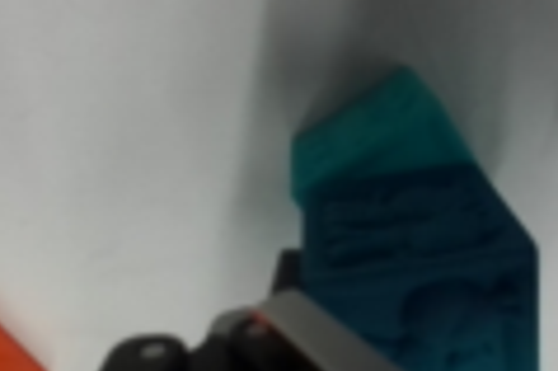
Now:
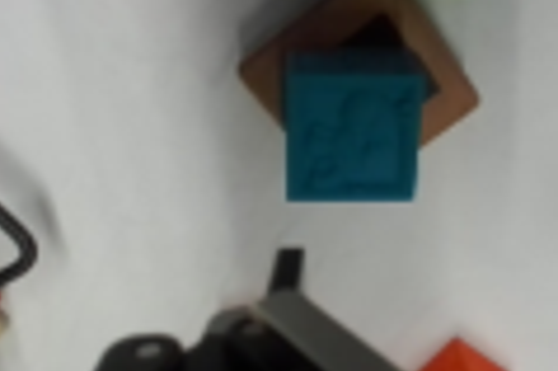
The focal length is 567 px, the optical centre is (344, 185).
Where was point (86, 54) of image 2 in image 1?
out of view
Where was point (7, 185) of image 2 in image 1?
out of view
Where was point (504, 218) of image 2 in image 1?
[58, 112]
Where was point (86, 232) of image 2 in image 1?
out of view
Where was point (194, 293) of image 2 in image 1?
out of view
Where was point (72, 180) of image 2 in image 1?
out of view
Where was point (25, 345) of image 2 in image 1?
out of view
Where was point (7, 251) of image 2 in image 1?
out of view
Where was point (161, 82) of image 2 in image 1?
out of view
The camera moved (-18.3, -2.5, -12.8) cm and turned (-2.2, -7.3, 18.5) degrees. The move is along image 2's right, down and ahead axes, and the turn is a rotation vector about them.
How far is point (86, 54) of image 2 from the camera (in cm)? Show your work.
In image 1: out of view, so can't triangulate
Depth ≈ 29.8 cm
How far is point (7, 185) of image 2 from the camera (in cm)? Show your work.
In image 1: out of view, so can't triangulate
Depth ≈ 32.1 cm
